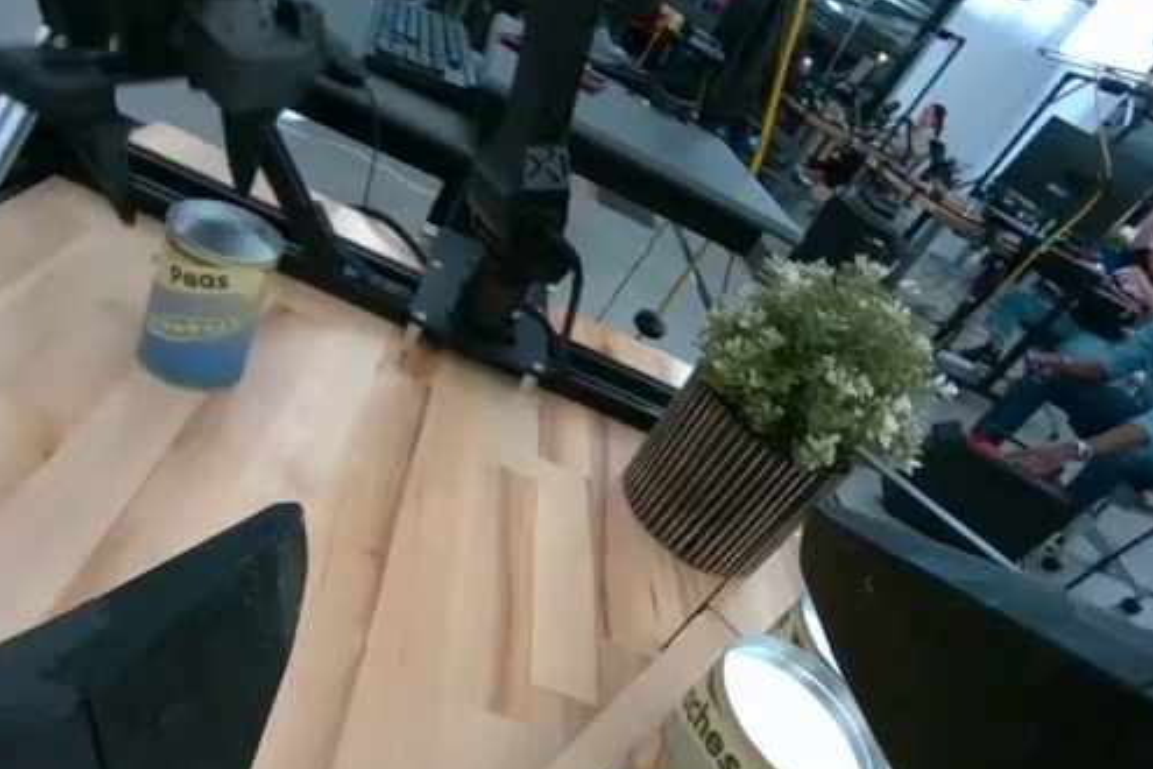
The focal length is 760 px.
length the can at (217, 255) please 11.3 centimetres
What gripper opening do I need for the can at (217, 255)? 6.2 centimetres
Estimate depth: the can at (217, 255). 42.1 centimetres
